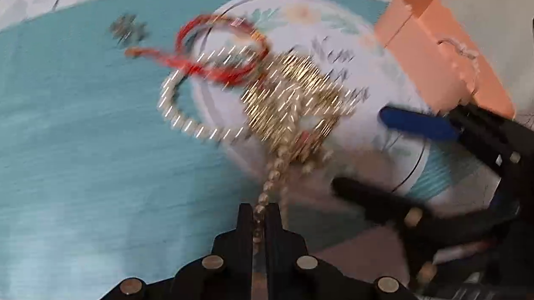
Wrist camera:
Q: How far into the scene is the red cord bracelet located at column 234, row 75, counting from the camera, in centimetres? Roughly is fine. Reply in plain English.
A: The depth is 16 cm.
